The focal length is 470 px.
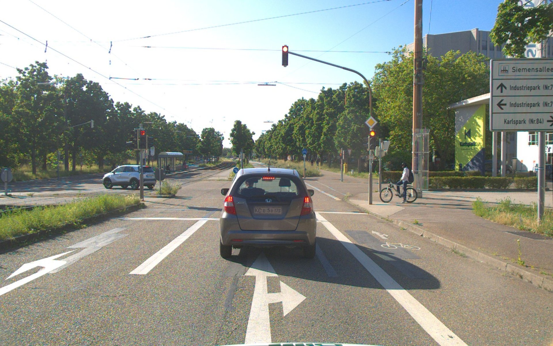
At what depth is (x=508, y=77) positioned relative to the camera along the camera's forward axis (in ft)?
39.6

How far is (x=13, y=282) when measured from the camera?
241 inches

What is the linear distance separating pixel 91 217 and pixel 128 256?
526 centimetres

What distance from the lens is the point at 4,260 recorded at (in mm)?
7659

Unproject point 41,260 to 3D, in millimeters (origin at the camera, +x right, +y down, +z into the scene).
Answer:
(-3915, 1400, 7590)

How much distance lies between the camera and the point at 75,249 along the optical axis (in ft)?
28.1

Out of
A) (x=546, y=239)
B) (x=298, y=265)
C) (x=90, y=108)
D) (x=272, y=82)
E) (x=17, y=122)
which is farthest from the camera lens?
(x=90, y=108)

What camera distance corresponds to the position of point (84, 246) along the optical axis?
8.95 metres

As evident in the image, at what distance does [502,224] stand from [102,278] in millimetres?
10600

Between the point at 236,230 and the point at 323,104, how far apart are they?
2900 inches

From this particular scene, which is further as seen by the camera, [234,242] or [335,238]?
[335,238]

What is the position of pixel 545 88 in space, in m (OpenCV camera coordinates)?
(6.86, -2.01, 12.06)

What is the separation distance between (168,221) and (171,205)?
215 inches

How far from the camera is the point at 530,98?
39.7 feet

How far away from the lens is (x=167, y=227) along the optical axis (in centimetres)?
1188

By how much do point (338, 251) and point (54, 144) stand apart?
60347mm

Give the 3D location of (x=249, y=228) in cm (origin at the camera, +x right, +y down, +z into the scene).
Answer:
(-52, 91, 761)

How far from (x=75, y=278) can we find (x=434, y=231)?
8.06m

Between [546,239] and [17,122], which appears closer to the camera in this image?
[546,239]

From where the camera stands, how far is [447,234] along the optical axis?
10.5m

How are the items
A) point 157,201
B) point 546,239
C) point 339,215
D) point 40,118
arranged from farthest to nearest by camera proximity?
point 40,118, point 157,201, point 339,215, point 546,239

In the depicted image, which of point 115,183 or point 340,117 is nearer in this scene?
point 115,183

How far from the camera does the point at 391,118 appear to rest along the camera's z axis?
5631 cm
